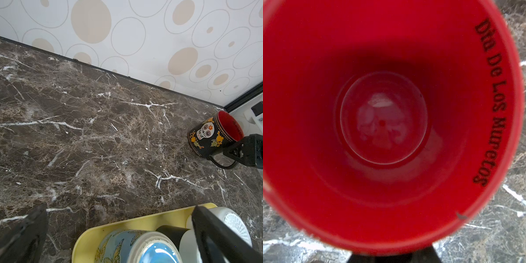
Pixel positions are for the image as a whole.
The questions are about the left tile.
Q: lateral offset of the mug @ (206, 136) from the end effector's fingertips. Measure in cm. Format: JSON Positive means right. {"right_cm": 25.7}
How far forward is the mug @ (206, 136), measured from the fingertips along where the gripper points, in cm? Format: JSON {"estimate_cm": 31.8}
